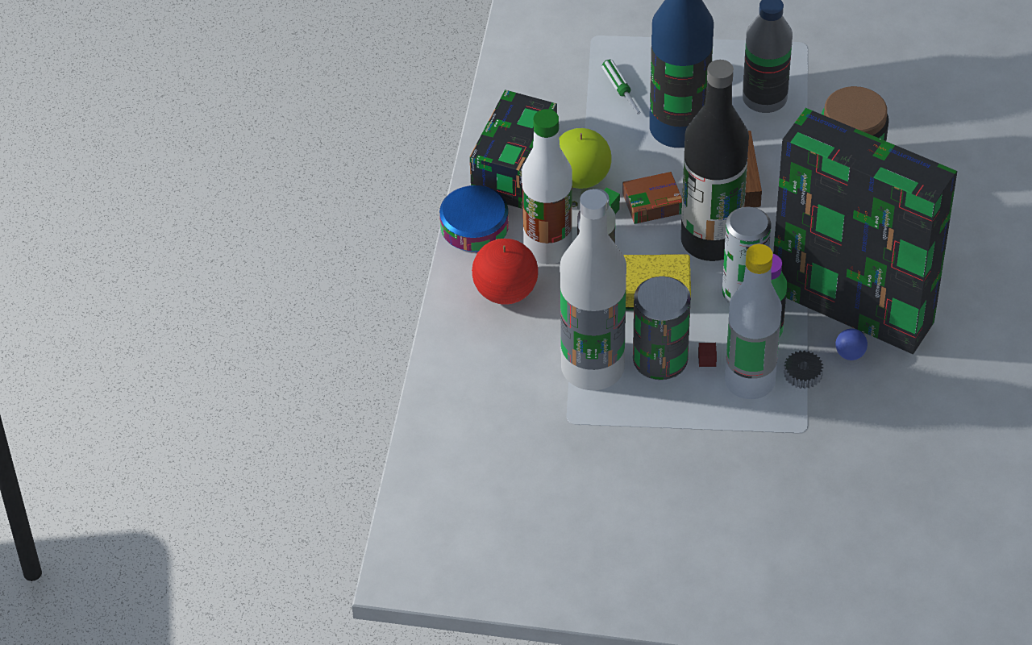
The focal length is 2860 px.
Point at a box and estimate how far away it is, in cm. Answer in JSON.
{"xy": [506, 145], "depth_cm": 355.0}
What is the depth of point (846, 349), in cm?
339.6
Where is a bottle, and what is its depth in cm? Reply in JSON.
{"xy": [547, 193], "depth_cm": 342.0}
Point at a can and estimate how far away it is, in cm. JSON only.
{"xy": [661, 327], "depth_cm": 332.4}
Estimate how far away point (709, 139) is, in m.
3.37
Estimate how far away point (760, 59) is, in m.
3.60
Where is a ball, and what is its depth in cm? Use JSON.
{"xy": [851, 344], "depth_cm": 339.3}
